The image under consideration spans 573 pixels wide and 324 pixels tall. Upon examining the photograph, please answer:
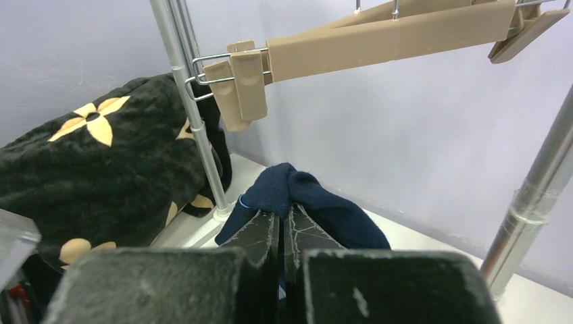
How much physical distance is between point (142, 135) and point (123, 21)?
0.269 metres

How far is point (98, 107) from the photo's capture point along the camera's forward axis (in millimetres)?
536

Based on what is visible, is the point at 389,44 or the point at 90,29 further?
the point at 90,29

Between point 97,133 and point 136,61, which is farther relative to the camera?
point 136,61

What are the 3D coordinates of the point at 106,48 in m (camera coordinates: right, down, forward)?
(-0.367, -0.236, 0.595)

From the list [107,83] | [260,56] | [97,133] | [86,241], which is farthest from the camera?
[107,83]

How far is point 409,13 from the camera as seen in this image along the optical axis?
0.714 ft

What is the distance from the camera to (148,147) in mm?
530

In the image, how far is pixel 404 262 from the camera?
3.3 centimetres

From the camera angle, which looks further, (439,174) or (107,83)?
(107,83)

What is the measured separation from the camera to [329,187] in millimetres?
746

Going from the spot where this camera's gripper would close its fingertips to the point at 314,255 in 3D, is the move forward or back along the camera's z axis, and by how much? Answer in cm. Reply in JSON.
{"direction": "back", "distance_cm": 11.5}

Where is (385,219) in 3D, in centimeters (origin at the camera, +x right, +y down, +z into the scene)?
(22.7, 12.8, 65.8)

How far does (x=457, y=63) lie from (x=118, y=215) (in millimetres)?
589

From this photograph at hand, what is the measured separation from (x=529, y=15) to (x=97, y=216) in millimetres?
592

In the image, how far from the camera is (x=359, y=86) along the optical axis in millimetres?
539

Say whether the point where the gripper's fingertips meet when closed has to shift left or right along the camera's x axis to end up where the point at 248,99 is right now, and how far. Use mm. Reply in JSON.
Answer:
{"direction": "left", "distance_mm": 25}

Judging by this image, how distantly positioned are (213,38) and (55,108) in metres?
0.363

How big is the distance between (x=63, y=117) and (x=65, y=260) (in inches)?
9.71

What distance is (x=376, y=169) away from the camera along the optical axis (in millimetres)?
619

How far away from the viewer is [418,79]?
0.467m

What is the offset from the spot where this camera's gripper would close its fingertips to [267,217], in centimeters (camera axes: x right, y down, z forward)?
(-0.5, 0.3, -4.5)

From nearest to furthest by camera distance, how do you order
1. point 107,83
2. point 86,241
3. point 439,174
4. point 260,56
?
point 260,56, point 86,241, point 439,174, point 107,83

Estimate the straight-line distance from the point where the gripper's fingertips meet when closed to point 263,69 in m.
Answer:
0.099

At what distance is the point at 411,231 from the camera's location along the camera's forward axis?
0.627 metres

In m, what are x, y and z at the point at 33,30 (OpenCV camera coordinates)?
(-0.434, -0.230, 0.500)

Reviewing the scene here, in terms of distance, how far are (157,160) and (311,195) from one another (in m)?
0.485
